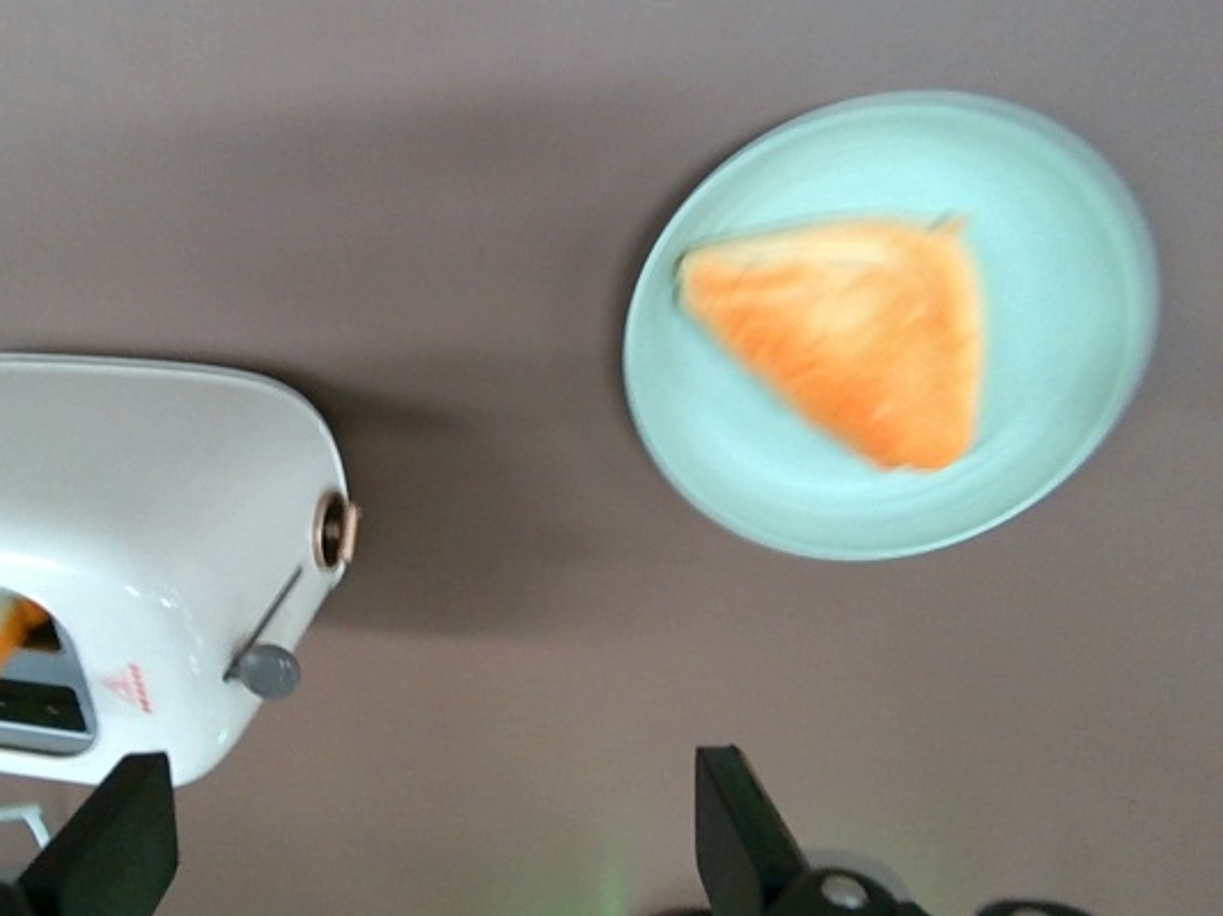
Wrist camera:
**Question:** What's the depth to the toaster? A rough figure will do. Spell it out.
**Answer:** thirty-four centimetres

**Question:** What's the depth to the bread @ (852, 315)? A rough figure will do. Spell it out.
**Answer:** thirty-three centimetres

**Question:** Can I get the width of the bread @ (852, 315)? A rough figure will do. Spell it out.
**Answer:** ten centimetres

